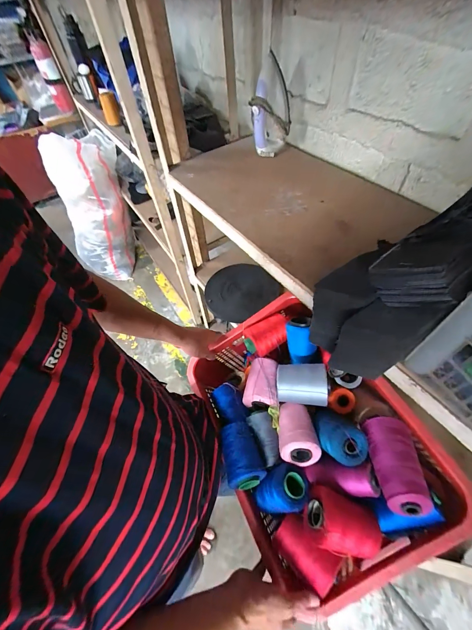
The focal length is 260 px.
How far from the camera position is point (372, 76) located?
2.137 feet

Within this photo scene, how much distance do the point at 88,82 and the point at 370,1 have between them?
1402 mm

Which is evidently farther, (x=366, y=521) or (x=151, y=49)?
(x=151, y=49)

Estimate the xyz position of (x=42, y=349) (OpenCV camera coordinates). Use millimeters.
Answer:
(-146, 25, 197)

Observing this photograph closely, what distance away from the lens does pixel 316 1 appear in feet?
2.133

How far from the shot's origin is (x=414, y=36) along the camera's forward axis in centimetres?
55.5

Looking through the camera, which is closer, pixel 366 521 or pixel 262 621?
pixel 262 621

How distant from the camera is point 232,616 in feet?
1.217

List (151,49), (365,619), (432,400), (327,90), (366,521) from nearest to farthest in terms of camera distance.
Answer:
(432,400) → (366,521) → (151,49) → (327,90) → (365,619)

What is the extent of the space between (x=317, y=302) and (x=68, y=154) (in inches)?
71.73

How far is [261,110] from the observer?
754 millimetres

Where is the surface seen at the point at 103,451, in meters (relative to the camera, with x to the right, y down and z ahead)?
(-0.116, 0.119, 0.231)

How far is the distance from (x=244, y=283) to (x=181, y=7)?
3.932 ft

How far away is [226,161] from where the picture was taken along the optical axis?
2.804 ft

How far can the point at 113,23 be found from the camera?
657 millimetres

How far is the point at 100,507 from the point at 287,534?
15.40 inches

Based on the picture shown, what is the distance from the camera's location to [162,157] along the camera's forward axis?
0.816 m

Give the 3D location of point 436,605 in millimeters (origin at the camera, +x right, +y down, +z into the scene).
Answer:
(714, 1034, 968)

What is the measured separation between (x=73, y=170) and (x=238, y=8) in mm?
1212

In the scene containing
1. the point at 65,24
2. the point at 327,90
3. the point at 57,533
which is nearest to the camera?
the point at 57,533

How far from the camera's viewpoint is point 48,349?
200 mm

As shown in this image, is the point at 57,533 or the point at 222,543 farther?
the point at 222,543

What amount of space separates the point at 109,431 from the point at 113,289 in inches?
12.04
